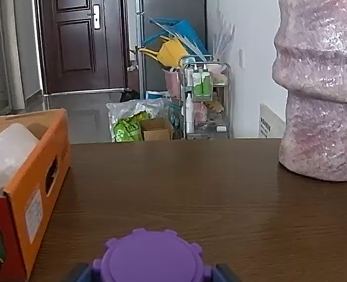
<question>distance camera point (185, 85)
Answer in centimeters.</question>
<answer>About 197.9 centimeters.</answer>
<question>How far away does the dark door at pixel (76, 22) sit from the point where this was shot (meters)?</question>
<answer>About 4.410 meters.</answer>
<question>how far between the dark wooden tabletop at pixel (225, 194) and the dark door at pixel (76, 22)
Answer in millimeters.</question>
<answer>About 4534 millimeters.</answer>
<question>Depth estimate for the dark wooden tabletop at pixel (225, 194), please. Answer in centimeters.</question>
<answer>About 36.0 centimeters.</answer>
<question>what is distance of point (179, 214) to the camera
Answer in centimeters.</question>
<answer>About 32.6 centimeters.</answer>
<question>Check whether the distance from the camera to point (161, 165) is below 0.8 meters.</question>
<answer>Yes.</answer>
